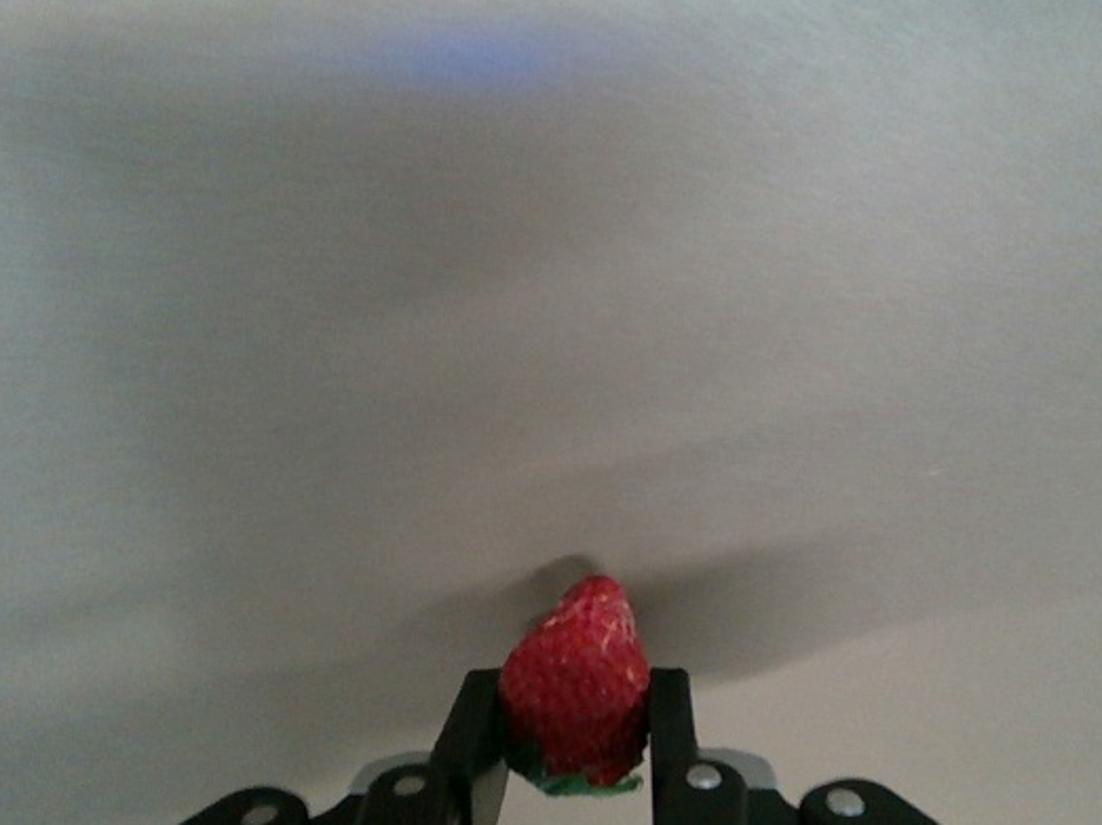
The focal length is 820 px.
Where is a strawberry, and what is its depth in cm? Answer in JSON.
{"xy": [575, 676], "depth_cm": 13.9}
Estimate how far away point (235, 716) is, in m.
0.17
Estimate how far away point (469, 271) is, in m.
0.14
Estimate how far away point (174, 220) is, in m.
0.13
